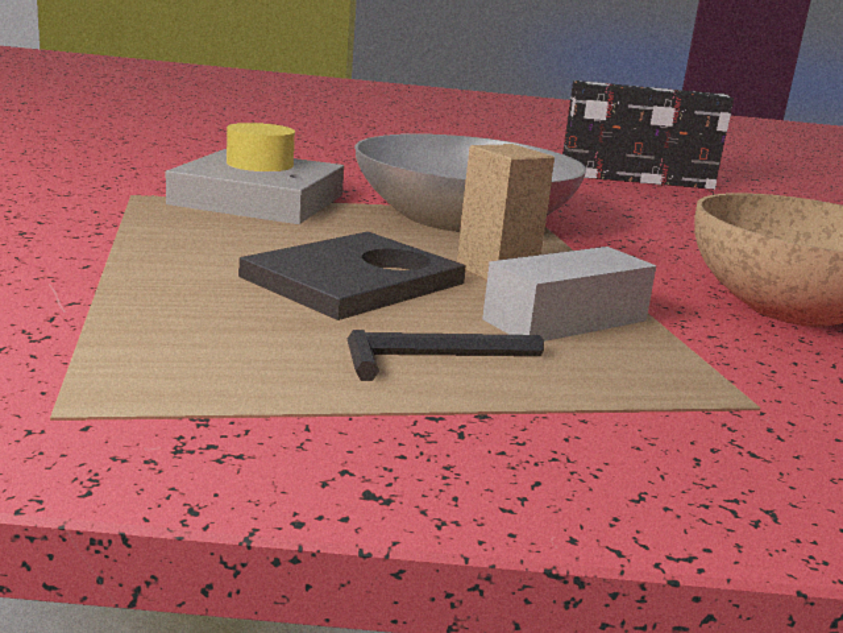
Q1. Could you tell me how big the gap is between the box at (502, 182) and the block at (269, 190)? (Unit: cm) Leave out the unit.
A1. 11

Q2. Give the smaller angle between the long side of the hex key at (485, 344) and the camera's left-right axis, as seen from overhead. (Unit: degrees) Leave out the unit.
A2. 10

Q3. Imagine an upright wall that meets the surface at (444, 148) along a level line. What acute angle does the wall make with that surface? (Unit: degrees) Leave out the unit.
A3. 23

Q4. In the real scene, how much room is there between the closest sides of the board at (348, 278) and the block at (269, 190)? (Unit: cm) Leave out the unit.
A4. 6

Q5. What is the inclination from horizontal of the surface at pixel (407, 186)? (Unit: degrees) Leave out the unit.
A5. 65

